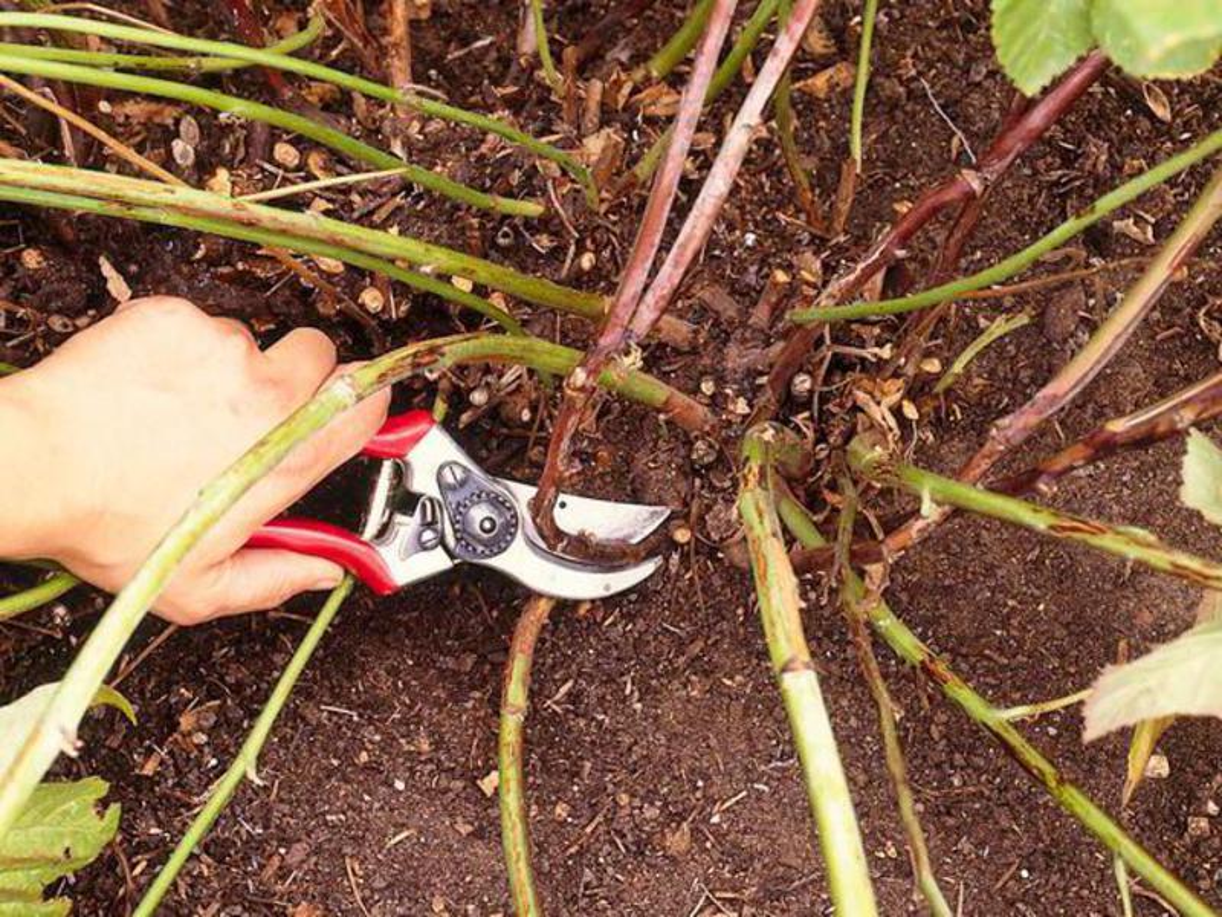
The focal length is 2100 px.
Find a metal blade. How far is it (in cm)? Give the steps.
Position in the image: (596, 515)
Opposite edges: (497, 482), (657, 528)
Apparent size = sqrt((657 - 497)**2 + (528 - 482)**2) = 166 px
True size ~ 5.9 cm
Depth = focal length * true size / apparent size = 2100 * 5.9 / 166 = 74.6 cm
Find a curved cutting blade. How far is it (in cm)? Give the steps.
Position in the image: (567, 572)
Opposite edges: (480, 561), (646, 578)
Apparent size = sqrt((646 - 480)**2 + (578 - 561)**2) = 167 px
True size ~ 5.8 cm
Depth = focal length * true size / apparent size = 2100 * 5.8 / 167 = 72.9 cm
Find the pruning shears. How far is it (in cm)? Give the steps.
Position in the image: (465, 521)
Opposite edges: (266, 524), (660, 561)
Apparent size = sqrt((660 - 266)**2 + (561 - 524)**2) = 396 px
True size ~ 13.5 cm
Depth = focal length * true size / apparent size = 2100 * 13.5 / 396 = 71.6 cm
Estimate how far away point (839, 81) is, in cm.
78.1
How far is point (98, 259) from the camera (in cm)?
76.5
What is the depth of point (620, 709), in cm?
76.6
